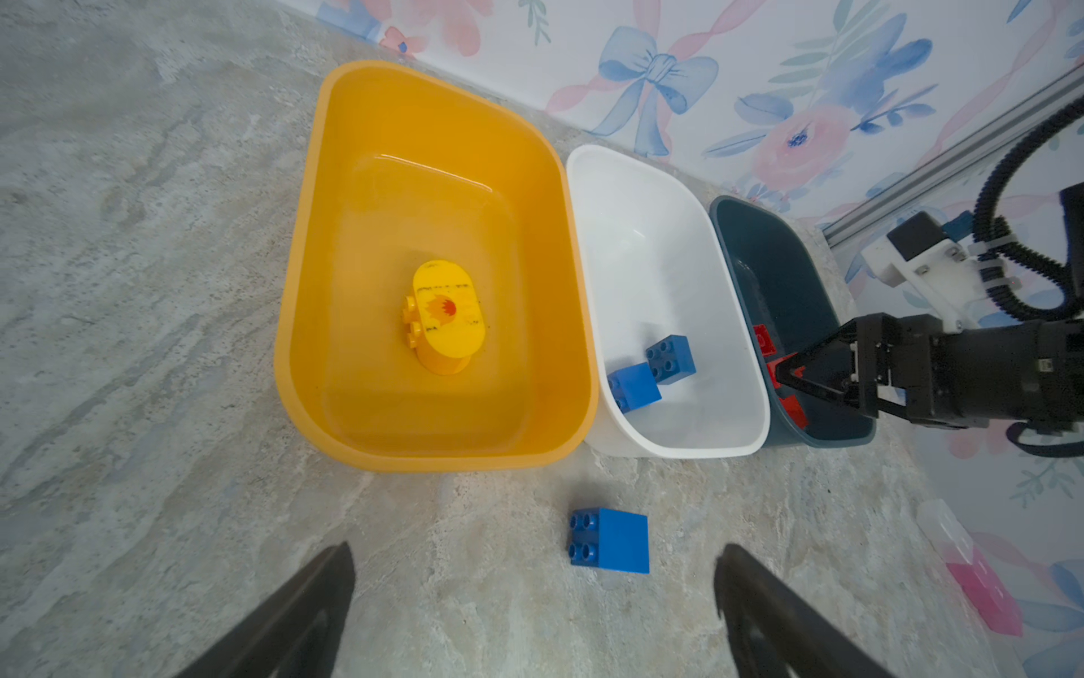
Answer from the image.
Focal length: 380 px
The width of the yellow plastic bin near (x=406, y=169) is sixteen centimetres.
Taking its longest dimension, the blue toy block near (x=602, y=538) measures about five centimetres.
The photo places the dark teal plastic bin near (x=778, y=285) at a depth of forty-five centimetres.
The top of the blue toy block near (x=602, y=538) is three centimetres above the work surface.
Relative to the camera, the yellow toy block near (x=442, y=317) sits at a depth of twenty-three centimetres.
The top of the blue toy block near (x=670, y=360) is three centimetres above the work surface.
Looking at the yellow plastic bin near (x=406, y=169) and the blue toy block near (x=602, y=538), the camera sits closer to the blue toy block.
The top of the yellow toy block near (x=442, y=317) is four centimetres above the work surface.
